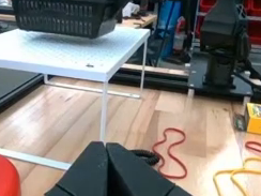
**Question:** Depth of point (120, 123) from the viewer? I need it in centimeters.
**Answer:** The distance between the lens and point (120, 123) is 58.7 cm.

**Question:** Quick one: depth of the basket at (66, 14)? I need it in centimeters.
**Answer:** Along the camera's viewing axis, the basket at (66, 14) is 48.0 cm out.

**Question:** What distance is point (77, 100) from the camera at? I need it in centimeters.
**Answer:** The distance from the camera to point (77, 100) is 67.2 cm.

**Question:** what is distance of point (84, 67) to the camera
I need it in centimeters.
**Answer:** The camera is separated from point (84, 67) by 38.8 cm.

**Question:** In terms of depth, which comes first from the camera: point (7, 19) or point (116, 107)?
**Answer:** Of point (116, 107) and point (7, 19), the one nearer the lens is point (116, 107).

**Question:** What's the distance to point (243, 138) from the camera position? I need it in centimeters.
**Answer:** From where the picture was taken, point (243, 138) is about 58.1 cm away.

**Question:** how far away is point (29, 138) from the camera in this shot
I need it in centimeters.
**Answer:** The distance between the camera and point (29, 138) comes out to 50.4 cm.

